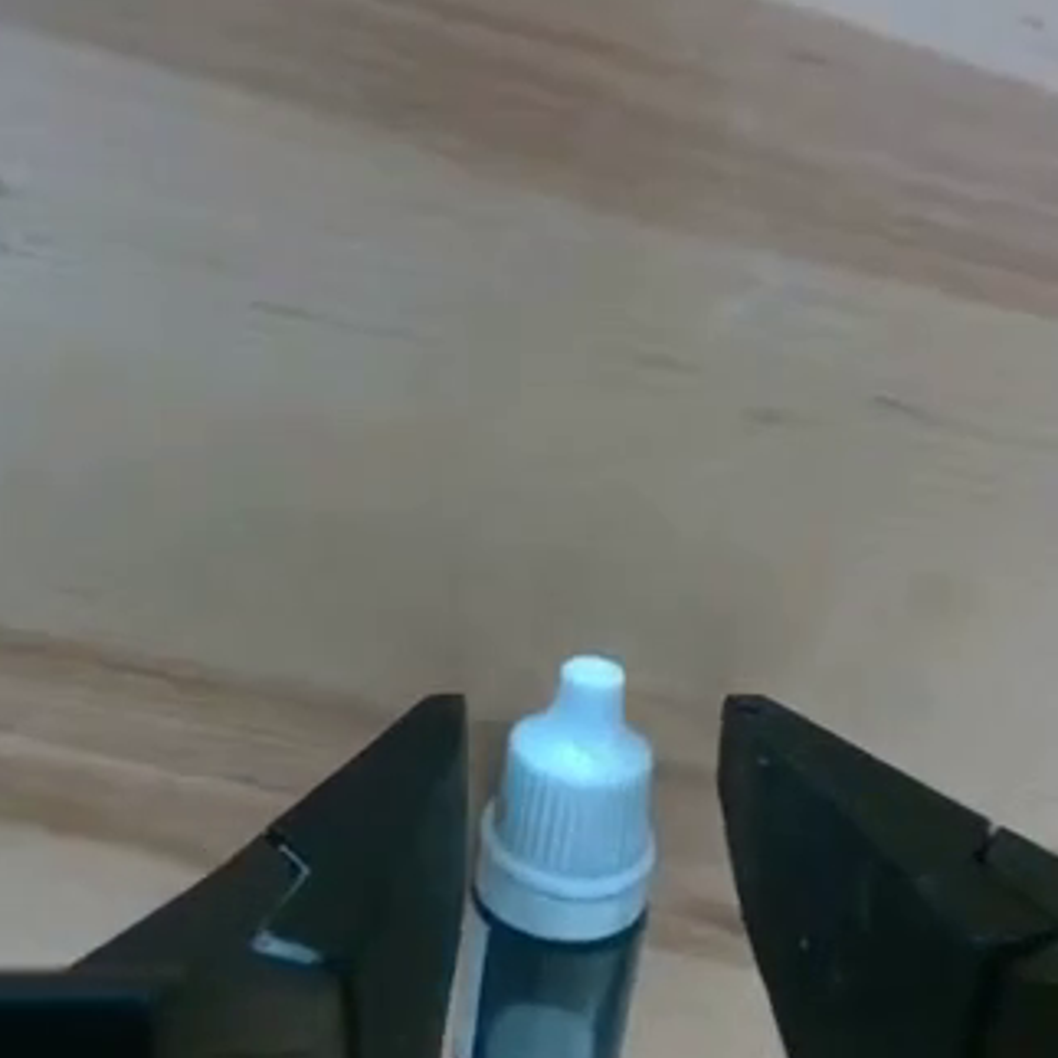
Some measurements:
the white cap span - 27 mm
the white cap est. width - 15 mm
